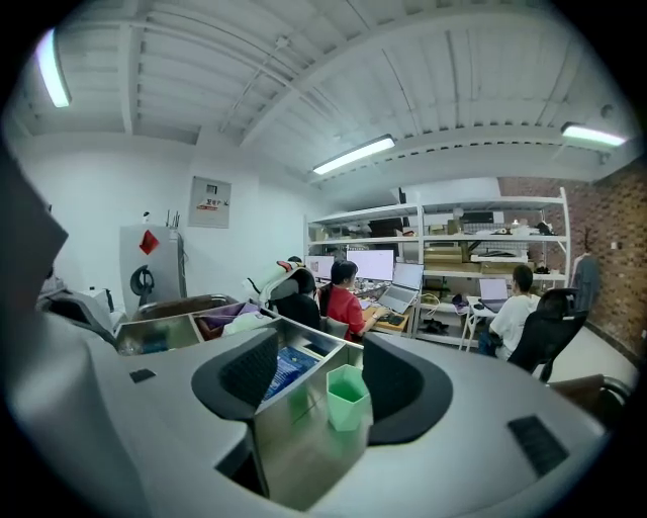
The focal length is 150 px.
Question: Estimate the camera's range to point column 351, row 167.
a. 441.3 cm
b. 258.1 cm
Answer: b

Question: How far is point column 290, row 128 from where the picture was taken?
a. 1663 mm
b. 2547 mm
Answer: a

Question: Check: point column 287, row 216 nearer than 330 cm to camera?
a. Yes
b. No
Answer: a

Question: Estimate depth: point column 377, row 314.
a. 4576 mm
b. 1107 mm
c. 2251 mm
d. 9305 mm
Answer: b

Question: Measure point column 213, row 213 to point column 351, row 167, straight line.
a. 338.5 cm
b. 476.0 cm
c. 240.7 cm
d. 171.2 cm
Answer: c

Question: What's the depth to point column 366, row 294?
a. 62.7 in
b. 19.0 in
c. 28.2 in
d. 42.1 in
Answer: a

